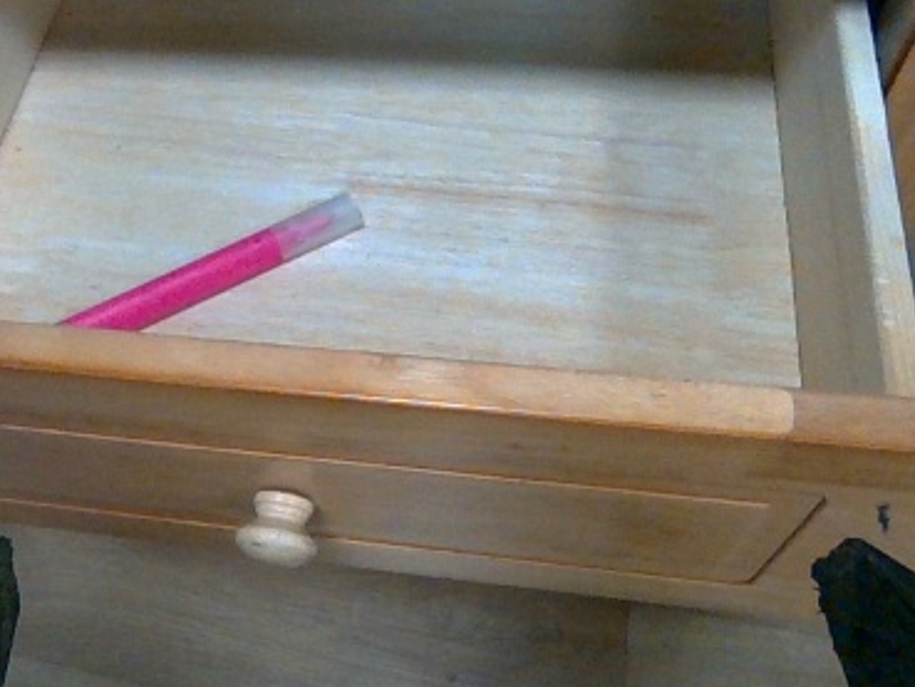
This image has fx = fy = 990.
Query: How deep is the pink marker seen at (214, 271) relative to the fingertips, in the gripper's pointing direction in centimeters?
Result: 26.5 cm
Query: The pink marker seen at (214, 271): left or right of the hand?
Result: left
Query: In the approach direction, what's the distance between the fingertips and the open drawer seen at (345, 417) in centimeters?
Result: 12.7 cm
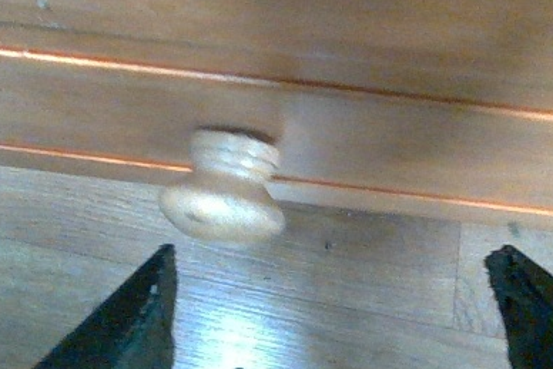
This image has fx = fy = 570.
Query: How deep is the knob seen at (221, 191) relative to the fingertips, in the gripper's pointing direction in centimeters?
Result: 0.9 cm
Query: The knob seen at (221, 191): left or right of the hand?
Result: left
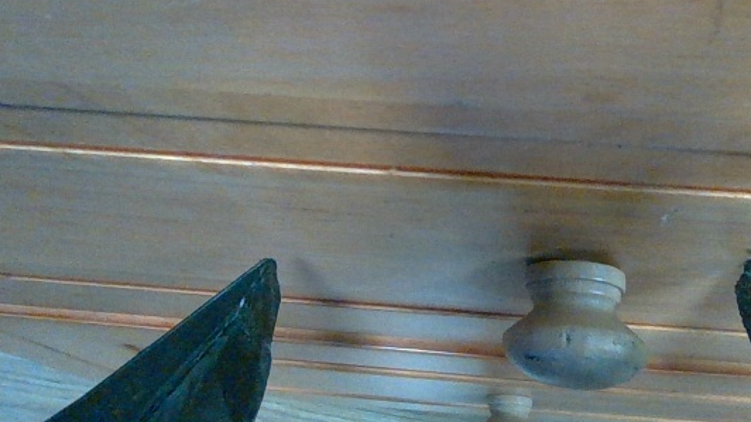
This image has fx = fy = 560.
Query: The round knob seen at (572, 325): left or right of the hand?
Result: right
